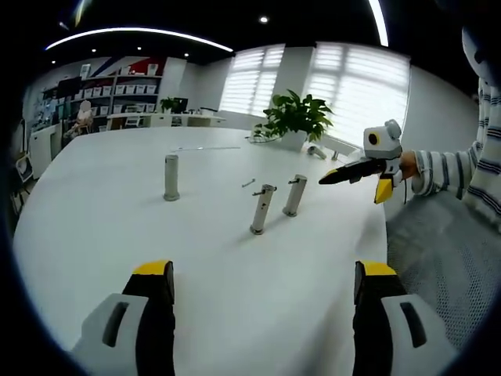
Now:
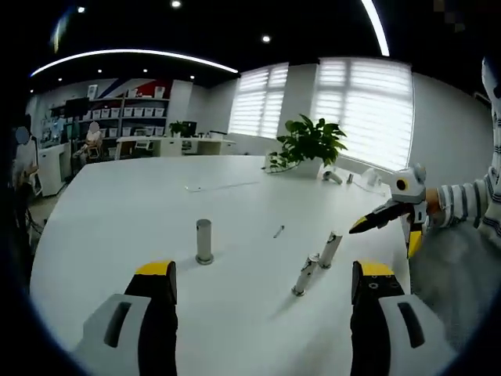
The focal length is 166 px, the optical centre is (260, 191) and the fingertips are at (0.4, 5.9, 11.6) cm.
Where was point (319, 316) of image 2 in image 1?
[277, 255]
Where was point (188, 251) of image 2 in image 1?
[158, 192]
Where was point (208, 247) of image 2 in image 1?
[175, 184]
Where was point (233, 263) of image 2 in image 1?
[198, 202]
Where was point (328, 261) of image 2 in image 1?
[293, 209]
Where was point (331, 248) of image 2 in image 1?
[296, 194]
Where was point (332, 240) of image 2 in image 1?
[295, 182]
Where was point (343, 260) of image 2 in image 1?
[310, 212]
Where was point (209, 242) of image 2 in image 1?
[176, 179]
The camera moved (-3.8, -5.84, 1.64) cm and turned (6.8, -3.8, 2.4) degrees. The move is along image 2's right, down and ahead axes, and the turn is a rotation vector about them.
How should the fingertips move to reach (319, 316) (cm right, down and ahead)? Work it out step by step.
In image 1: (277, 255)
Lens distortion: too large to triangulate
Depth ~ 15.0 cm
Right of the camera ~ 7.2 cm
Down from the camera ~ 15.1 cm
From the fingertips = (right, down, depth) - fingertips = (7.2, 15.1, 15.0) - (0.4, 5.9, 11.6) = (6.8, 9.2, 3.4) cm
Would the fingertips close on that exact spot? no
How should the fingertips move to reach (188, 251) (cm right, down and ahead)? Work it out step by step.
In image 1: (158, 192)
Lens distortion: too large to triangulate
Depth ~ 22.7 cm
Right of the camera ~ -11.2 cm
Down from the camera ~ 9.3 cm
From the fingertips = (right, down, depth) - fingertips = (-11.2, 9.3, 22.7) - (0.4, 5.9, 11.6) = (-11.6, 3.4, 11.1) cm
Would the fingertips close on that exact spot? no
